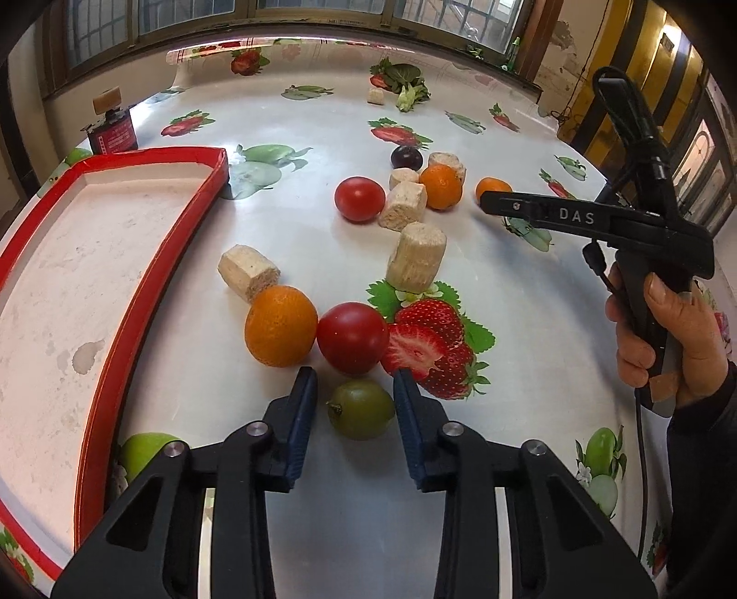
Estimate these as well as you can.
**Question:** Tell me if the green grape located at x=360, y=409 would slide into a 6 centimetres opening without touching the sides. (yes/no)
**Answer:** Yes

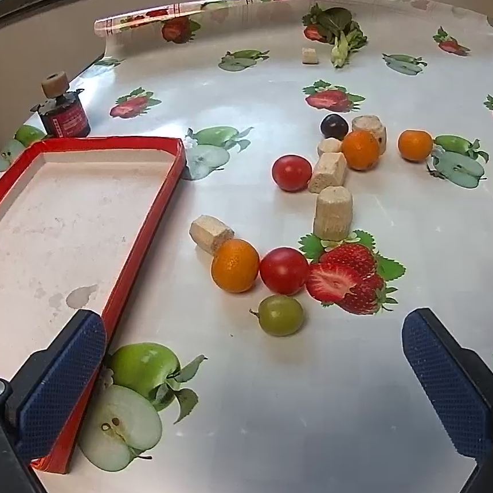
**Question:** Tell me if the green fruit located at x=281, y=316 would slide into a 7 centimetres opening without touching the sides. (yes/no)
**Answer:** Yes

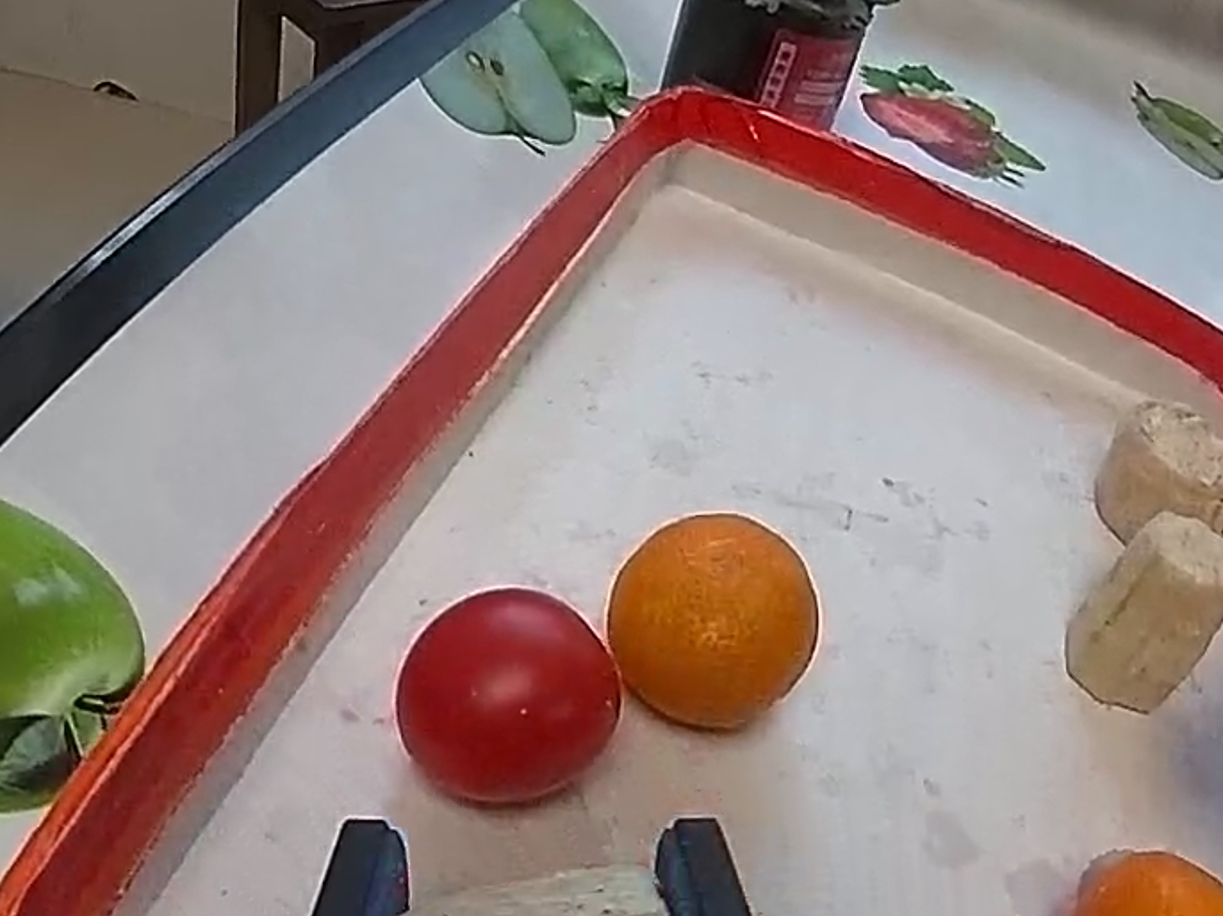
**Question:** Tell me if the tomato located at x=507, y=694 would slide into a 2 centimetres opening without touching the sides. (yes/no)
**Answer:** No

